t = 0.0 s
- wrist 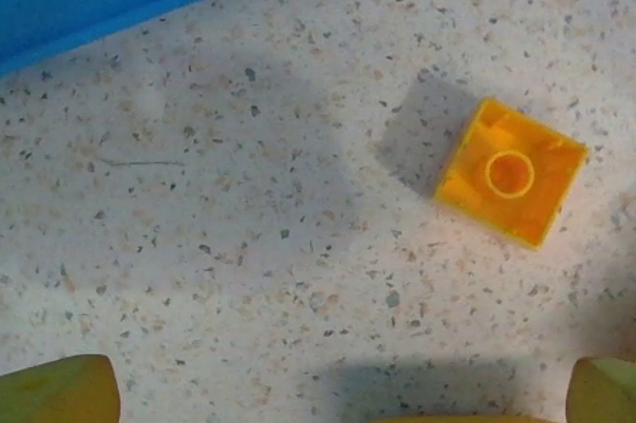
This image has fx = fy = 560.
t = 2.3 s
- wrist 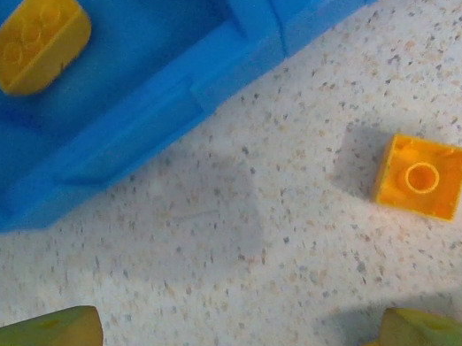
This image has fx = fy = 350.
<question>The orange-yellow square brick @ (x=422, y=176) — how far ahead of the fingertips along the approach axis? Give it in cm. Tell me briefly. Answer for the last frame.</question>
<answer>7.1cm forward.</answer>
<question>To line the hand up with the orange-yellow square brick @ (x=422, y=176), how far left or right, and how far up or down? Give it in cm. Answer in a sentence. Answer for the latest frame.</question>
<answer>Slide 8.0cm right and 1.4cm up.</answer>
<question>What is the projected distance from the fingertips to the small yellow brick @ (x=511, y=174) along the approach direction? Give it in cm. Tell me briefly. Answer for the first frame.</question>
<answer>Looks like 7.4cm.</answer>
